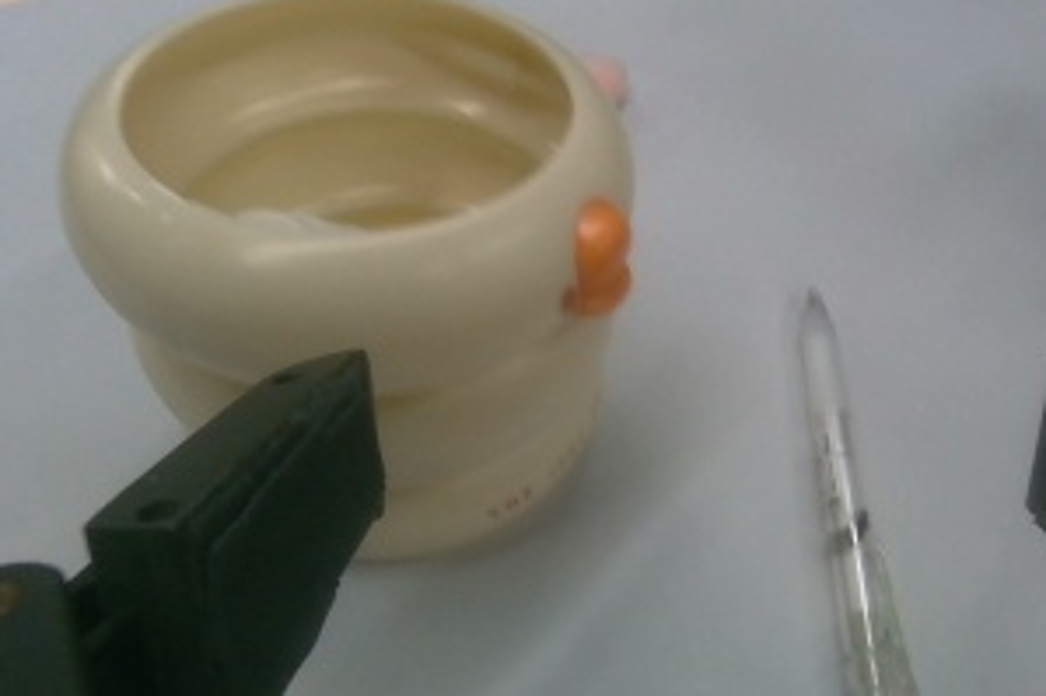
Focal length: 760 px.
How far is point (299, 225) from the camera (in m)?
0.117
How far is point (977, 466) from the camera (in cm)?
22.6
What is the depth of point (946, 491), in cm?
21.9
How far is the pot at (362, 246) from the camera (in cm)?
12.4
